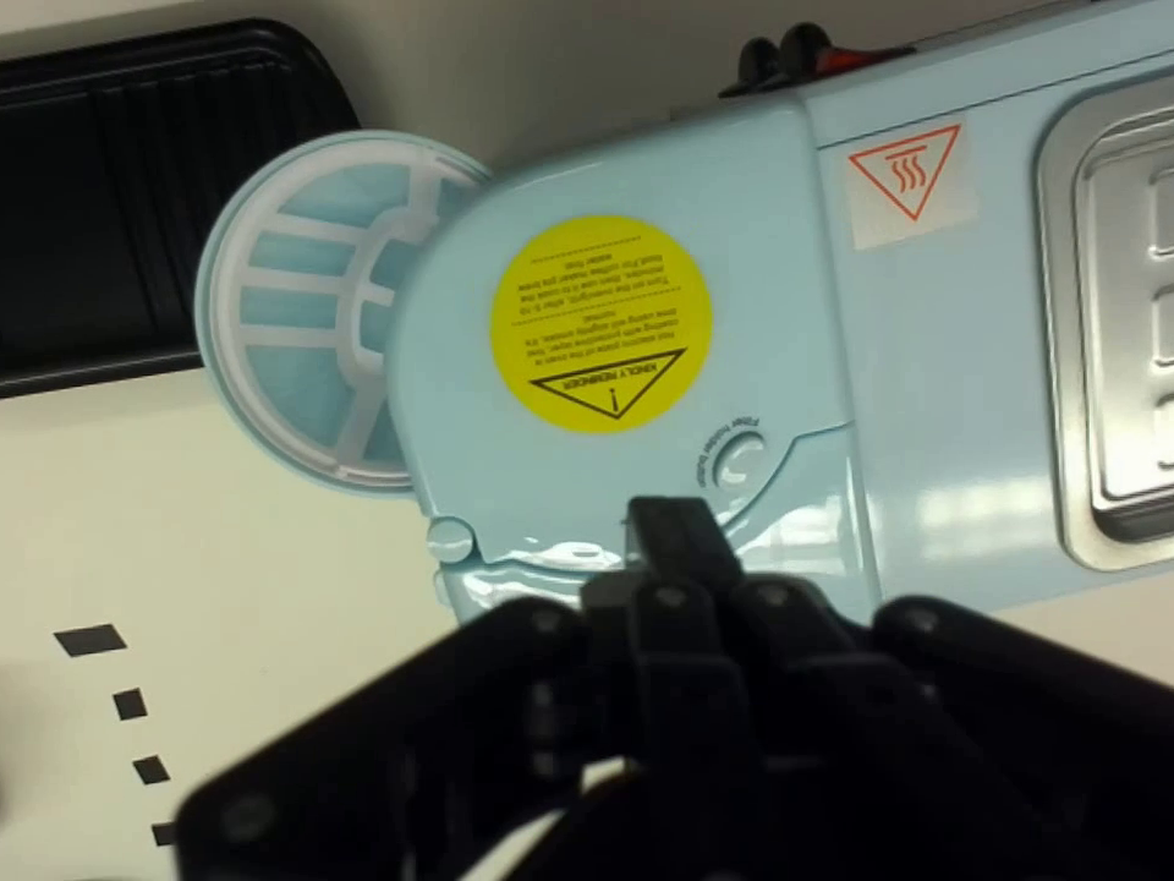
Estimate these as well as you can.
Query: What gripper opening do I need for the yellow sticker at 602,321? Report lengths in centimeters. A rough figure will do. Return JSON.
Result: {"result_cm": 7}
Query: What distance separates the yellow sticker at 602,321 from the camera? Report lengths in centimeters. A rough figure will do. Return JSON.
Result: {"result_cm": 26}
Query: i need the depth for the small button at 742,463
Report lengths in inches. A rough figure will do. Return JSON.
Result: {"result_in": 11}
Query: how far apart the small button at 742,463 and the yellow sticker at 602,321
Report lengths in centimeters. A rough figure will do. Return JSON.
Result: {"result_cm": 6}
